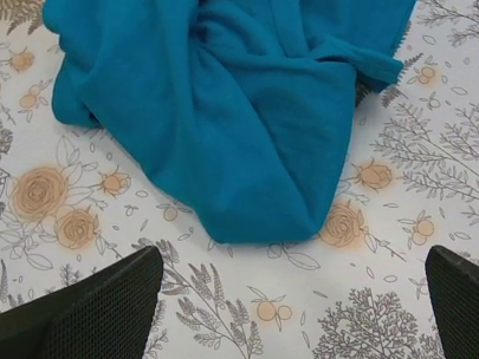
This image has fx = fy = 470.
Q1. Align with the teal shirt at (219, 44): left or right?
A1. left

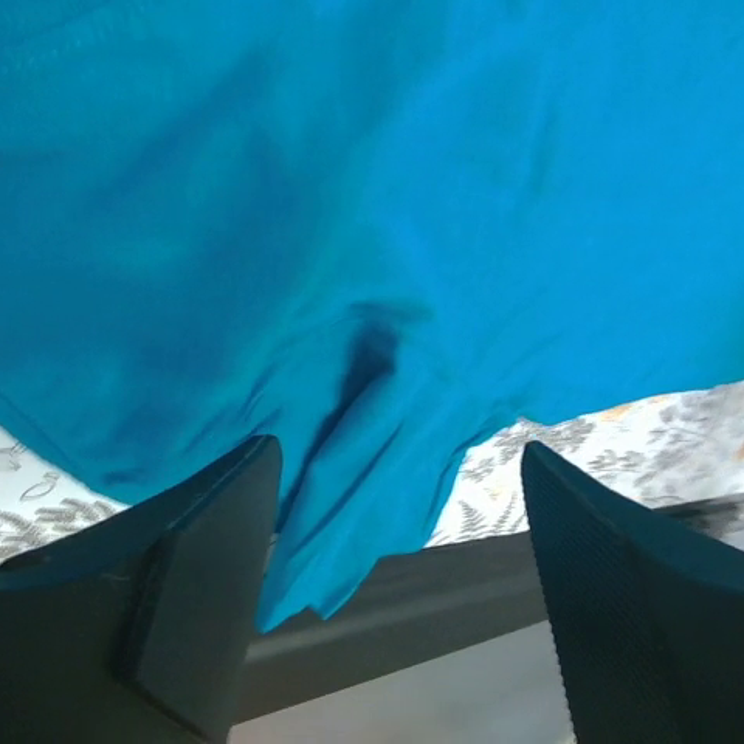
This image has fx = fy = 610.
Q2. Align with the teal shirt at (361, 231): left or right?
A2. left

